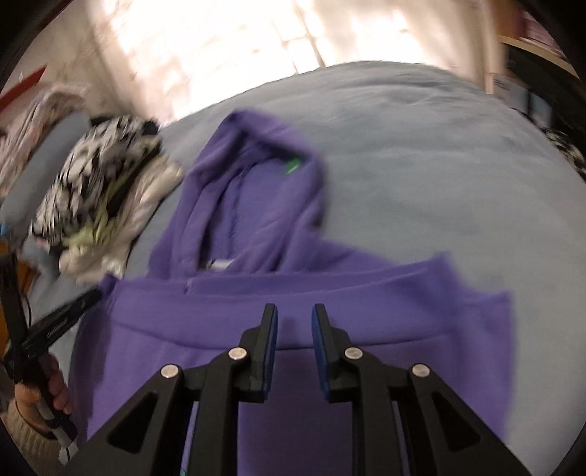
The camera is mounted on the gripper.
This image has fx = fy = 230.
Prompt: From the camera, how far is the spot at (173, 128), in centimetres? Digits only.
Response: 76.1

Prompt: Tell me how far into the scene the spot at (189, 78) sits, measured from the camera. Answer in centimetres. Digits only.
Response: 76.3

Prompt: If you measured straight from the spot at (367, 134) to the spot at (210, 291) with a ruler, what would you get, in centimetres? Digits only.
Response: 31.5

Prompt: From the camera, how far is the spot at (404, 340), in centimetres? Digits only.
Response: 12.5

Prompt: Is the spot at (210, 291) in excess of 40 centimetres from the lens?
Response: No.

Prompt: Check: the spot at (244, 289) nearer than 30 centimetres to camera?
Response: Yes.

